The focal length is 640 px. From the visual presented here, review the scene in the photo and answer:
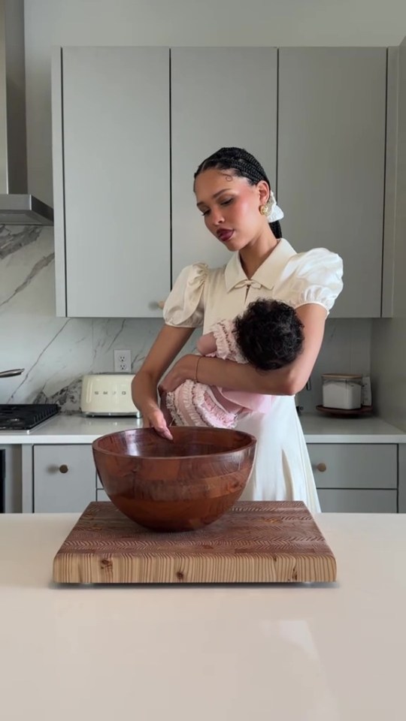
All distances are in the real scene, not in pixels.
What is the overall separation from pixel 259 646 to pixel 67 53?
2155 millimetres

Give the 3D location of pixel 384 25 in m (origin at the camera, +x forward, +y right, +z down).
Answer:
(2.56, 0.72, -1.33)

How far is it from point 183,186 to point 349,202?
594mm

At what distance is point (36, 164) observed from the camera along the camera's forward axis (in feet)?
8.50

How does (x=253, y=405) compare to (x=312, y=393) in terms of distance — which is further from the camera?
(x=312, y=393)

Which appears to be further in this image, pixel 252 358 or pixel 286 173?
pixel 286 173

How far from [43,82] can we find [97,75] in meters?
0.43

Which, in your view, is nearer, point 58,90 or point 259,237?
point 259,237

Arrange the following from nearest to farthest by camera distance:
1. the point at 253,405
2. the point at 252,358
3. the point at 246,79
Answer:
the point at 252,358 → the point at 253,405 → the point at 246,79

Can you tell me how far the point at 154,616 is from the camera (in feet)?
2.41

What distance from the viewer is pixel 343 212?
230 centimetres

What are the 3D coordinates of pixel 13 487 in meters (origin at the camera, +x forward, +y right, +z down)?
(2.15, -0.63, 0.42)

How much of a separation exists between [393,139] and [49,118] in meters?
1.33

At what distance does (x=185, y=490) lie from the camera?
826 millimetres

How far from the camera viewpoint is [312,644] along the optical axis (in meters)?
0.67

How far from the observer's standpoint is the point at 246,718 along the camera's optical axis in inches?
21.8

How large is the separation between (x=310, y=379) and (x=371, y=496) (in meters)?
0.65

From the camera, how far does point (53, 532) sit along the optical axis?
1.04 metres

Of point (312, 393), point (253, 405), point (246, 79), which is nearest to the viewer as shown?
point (253, 405)

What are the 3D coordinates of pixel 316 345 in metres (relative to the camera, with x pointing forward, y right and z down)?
(1.19, 0.21, -0.03)

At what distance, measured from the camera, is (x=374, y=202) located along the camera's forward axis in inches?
90.2

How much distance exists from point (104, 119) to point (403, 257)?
3.78 feet

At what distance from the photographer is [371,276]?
2.31m
